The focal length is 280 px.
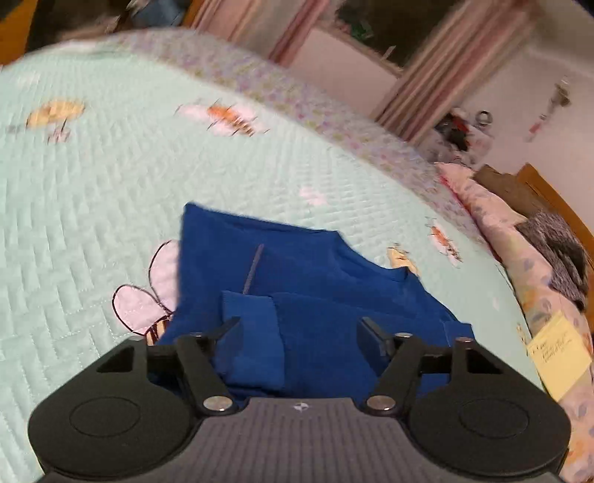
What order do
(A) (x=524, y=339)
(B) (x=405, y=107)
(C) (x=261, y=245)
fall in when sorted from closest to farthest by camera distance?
(C) (x=261, y=245) < (A) (x=524, y=339) < (B) (x=405, y=107)

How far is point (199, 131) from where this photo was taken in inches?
14.32

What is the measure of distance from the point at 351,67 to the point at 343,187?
6.287 ft

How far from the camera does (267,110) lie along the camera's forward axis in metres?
0.570

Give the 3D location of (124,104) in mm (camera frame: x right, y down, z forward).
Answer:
(-268, -230, 311)

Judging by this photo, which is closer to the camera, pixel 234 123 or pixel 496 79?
pixel 234 123

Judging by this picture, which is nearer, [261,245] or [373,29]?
[261,245]

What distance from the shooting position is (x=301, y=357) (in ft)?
0.697

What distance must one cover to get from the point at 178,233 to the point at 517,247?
3.734 ft

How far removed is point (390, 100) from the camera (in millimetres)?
1915

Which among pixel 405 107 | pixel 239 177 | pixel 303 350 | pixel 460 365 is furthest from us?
pixel 405 107

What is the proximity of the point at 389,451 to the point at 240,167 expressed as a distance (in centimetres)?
36.7

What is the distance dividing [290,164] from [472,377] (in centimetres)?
42.7

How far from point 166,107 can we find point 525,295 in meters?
1.160

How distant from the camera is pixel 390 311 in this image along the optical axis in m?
0.320

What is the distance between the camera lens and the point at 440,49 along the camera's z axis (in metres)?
1.509

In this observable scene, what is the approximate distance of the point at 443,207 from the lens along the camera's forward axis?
2.946ft

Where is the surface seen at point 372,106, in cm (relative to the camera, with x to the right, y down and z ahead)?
(59.5, -124.2, 201.5)

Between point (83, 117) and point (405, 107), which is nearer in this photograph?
point (83, 117)

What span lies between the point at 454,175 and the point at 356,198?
3.765 feet

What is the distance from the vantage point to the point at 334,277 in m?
0.301

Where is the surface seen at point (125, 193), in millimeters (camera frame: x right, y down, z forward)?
(-172, -61, 227)

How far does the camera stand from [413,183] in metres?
0.854
